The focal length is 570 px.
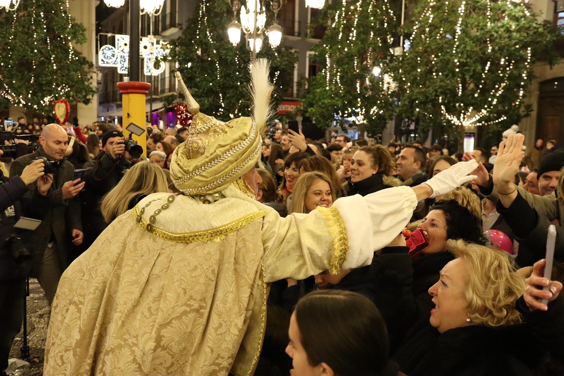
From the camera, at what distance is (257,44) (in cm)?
1155

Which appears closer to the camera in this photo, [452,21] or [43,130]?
[43,130]

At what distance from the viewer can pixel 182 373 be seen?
230cm

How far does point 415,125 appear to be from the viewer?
1991 cm

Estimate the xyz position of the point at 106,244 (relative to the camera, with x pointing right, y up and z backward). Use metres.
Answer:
(-0.78, -0.25, -2.54)

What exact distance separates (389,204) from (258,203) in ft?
1.86

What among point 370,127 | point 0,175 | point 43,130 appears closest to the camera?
point 0,175

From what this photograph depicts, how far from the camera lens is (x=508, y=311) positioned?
2443 mm

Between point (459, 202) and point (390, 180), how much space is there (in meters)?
1.86

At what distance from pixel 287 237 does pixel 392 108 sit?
56.4 ft

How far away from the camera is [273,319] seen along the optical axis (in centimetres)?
256

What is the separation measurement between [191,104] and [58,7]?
21.3 meters

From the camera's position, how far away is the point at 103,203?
4496mm

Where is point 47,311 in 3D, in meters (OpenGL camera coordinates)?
(-2.59, -1.36, -6.31)

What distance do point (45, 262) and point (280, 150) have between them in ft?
15.0

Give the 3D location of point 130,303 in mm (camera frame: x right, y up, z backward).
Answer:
(-626, -475, -2359)

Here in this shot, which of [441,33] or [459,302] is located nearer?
[459,302]

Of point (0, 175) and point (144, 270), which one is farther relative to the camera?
point (0, 175)

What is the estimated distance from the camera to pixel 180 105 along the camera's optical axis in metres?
18.9

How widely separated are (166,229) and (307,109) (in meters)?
20.3

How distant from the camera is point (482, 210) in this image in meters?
5.90

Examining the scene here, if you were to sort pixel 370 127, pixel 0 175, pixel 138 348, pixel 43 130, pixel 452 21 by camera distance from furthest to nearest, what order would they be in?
pixel 370 127 → pixel 452 21 → pixel 43 130 → pixel 0 175 → pixel 138 348

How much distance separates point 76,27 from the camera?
21.8 m
